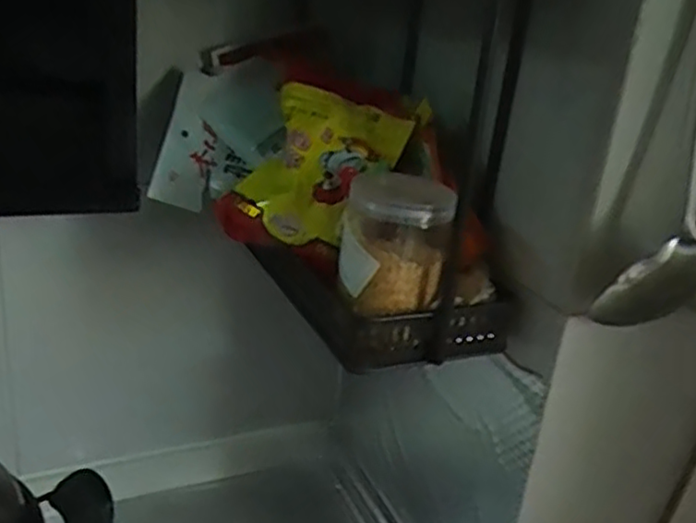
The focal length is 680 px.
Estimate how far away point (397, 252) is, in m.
0.513
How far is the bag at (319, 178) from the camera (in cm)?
63.0
